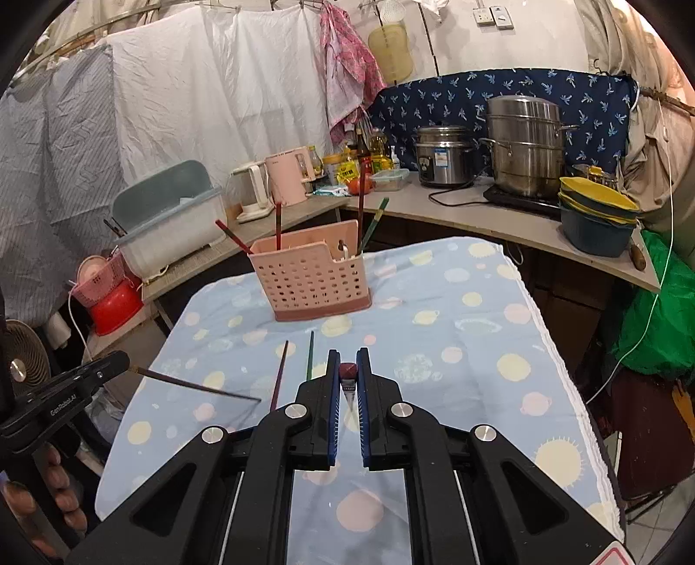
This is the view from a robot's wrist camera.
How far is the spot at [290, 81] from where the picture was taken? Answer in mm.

~1018 millimetres

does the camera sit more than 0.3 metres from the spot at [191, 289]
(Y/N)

Y

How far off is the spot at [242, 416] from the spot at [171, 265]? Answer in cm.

~69.5 centimetres

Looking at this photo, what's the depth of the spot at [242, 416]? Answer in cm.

~33.4 centimetres

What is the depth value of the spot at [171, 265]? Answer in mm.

~779 millimetres

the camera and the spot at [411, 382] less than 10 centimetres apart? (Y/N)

N

